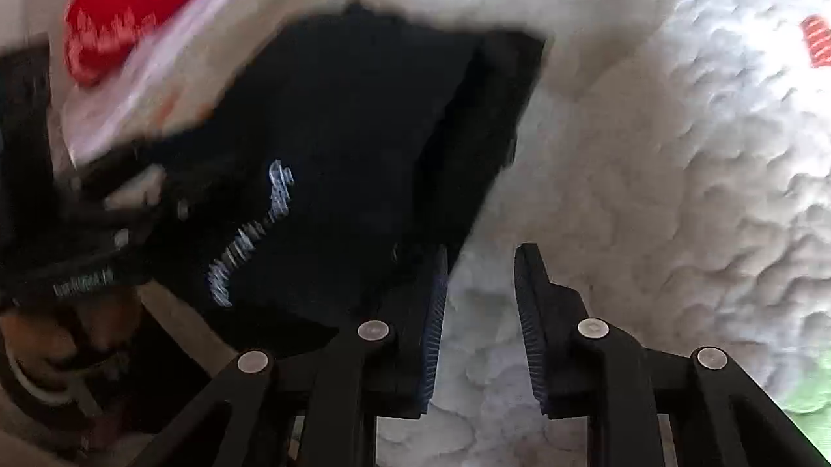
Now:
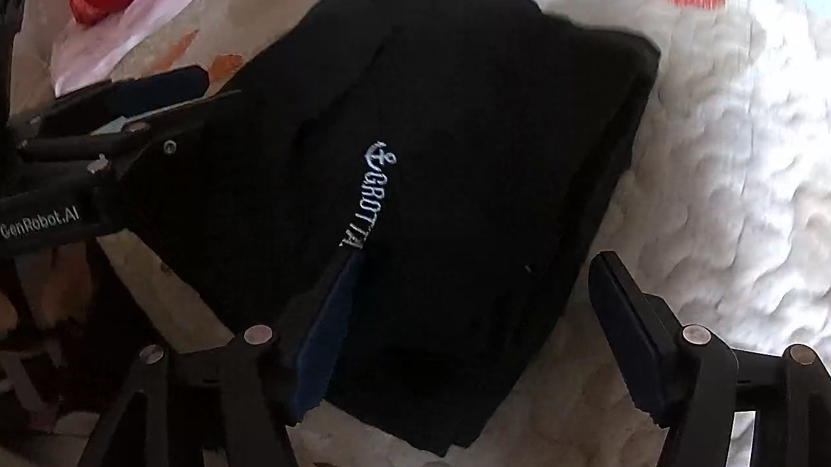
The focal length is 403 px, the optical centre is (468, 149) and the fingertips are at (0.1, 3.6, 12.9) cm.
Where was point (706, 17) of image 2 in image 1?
out of view
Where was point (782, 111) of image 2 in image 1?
[686, 75]
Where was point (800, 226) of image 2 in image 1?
[695, 200]
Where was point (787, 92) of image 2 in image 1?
[694, 53]
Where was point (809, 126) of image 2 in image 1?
[718, 86]
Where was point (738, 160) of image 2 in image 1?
[628, 136]
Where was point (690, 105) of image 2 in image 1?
[582, 87]
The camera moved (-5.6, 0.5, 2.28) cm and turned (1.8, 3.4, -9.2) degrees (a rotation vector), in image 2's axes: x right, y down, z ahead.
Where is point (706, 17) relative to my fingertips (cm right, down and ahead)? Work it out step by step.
In image 1: out of view, so can't triangulate
Depth ≈ 19.8 cm
Right of the camera ≈ 14.0 cm
Down from the camera ≈ -7.7 cm
Offset = (right, down, depth) - fingertips = (14.0, -7.7, 19.8) - (0.1, 3.6, 12.9) = (13.9, -11.3, 6.9) cm
If I closed now, would that point be between the fingertips? no
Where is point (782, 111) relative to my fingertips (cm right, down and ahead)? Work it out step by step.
In image 1: (686, 75)
Lens distortion: too large to triangulate
Depth ≈ 14.9 cm
Right of the camera ≈ 15.1 cm
Down from the camera ≈ -1.8 cm
Offset = (right, down, depth) - fingertips = (15.1, -1.8, 14.9) - (0.1, 3.6, 12.9) = (15.0, -5.4, 2.0) cm
If I closed now, would that point be between the fingertips? no
